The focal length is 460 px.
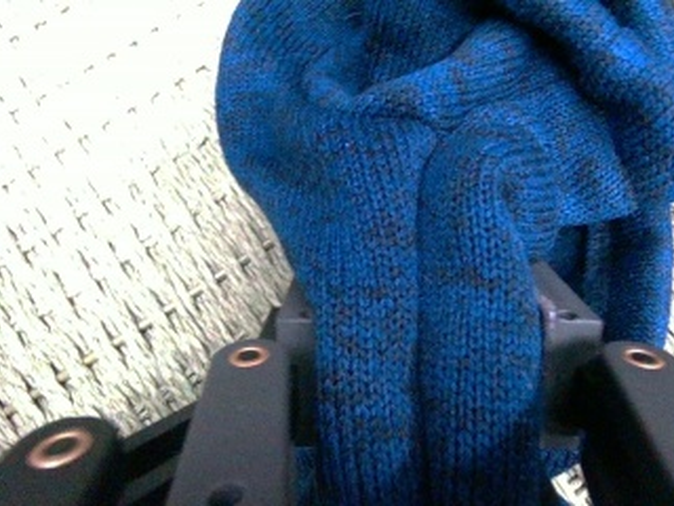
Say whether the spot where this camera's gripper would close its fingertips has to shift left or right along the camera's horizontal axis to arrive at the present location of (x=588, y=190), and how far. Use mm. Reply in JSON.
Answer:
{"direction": "right", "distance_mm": 28}

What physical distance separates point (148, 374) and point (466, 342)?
136 mm

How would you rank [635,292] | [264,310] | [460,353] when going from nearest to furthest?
[460,353]
[635,292]
[264,310]

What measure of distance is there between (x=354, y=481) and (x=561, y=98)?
0.249 feet

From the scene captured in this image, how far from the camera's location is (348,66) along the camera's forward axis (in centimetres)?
9.0

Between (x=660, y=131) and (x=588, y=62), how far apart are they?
0.71 inches

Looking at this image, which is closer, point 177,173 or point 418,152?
point 418,152

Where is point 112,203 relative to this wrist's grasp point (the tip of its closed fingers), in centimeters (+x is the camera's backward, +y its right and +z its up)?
(-6.7, -10.3, 2.6)

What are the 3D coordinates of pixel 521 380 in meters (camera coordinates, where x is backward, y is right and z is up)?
(-0.067, 0.028, -0.019)

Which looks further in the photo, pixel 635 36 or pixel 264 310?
pixel 264 310

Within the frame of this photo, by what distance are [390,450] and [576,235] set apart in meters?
0.061

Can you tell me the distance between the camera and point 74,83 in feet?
0.616

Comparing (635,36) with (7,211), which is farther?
(7,211)

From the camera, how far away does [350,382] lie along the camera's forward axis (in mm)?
71

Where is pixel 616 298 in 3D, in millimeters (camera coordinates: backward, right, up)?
(-96, 62, -10)

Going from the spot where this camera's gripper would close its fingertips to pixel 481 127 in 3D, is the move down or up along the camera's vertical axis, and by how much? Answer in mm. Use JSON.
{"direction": "up", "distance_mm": 29}

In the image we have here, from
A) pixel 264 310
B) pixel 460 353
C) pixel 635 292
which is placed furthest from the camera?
pixel 264 310

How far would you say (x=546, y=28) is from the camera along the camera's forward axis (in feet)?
0.260

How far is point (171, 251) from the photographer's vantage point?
0.175m

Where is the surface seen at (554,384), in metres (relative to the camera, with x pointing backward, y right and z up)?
(-0.073, 0.036, -0.022)

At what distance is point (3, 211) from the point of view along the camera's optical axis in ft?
0.598

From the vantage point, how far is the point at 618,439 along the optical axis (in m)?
0.057

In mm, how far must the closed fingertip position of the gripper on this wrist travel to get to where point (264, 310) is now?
75

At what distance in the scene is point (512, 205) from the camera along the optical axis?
0.076 metres

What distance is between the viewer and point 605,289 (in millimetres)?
98
